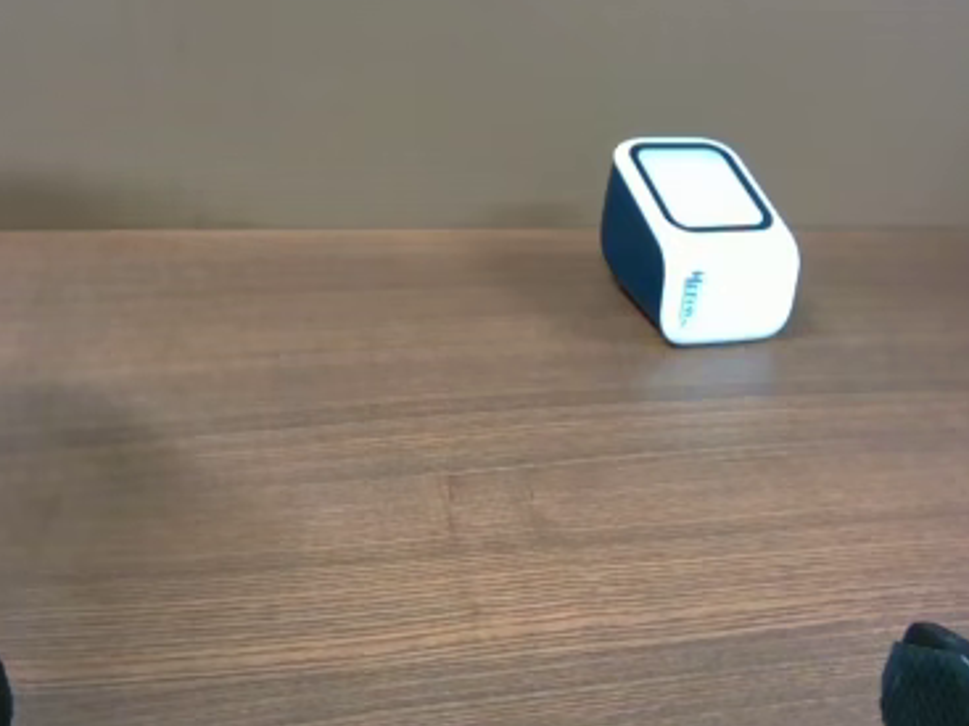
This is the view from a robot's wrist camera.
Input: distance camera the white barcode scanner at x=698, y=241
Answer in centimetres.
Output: 47.9 cm
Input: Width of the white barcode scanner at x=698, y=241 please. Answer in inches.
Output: 4.4 in
